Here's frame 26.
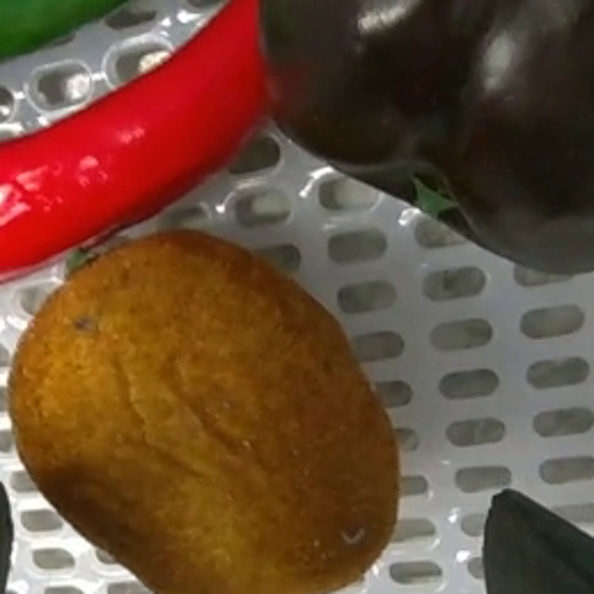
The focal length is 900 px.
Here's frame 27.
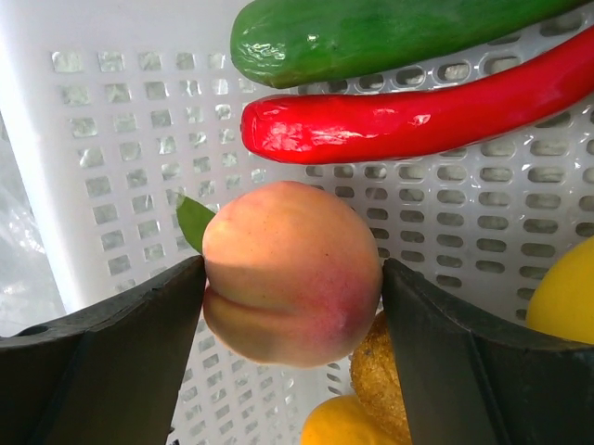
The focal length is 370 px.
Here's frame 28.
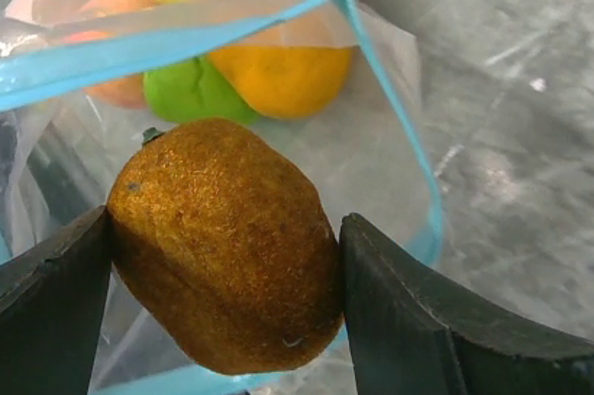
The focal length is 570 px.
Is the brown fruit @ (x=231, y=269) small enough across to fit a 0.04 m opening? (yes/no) No
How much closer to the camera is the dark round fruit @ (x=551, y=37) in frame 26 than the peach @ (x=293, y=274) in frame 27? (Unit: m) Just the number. 0.028
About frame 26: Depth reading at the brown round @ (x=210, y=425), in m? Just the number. 0.131
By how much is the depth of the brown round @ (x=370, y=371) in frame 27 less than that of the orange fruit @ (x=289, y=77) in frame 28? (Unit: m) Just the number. 0.113
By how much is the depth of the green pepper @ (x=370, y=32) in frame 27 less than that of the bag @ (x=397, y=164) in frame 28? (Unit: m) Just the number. 0.169
